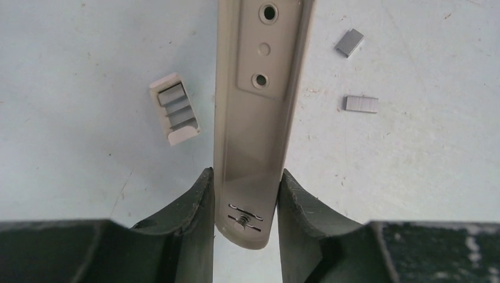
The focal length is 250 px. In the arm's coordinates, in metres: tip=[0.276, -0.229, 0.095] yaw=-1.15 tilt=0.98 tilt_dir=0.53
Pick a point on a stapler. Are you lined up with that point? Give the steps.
Stapler: pixel (253, 118)
Going straight down, the gripper lands at: (248, 172)
Error right in the picture ≈ 0.009 m
Error up in the picture ≈ 0.025 m
Picture right, in the arm's axes = (cos(yaw), sin(yaw)) = (cos(-1.15), sin(-1.15)) = (0.408, -0.913)
Picture up, in the arm's axes = (-sin(yaw), cos(yaw)) = (0.913, 0.408)
Move = error right × picture right + error up × picture up = 0.009 × (0.408, -0.913) + 0.025 × (0.913, 0.408) = (0.026, 0.002) m
Goal = tip + move = (0.276, -0.229) + (0.026, 0.002) = (0.302, -0.227) m
Length of the move = √(0.026² + 0.002²) = 0.026 m
Lined up (within 0.02 m)? 0.026 ≥ 0.02, so no
